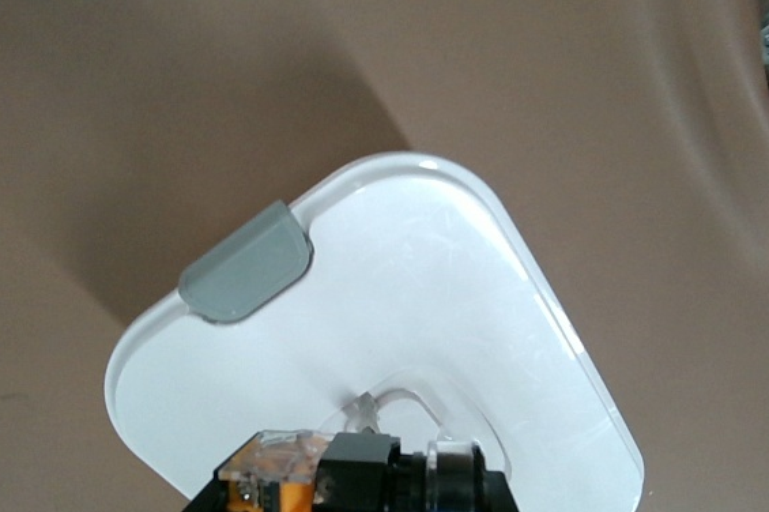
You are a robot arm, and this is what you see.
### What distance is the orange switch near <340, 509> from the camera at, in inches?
About 5 in

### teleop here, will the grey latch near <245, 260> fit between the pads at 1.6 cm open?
No

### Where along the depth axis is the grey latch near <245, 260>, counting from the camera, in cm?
About 24 cm

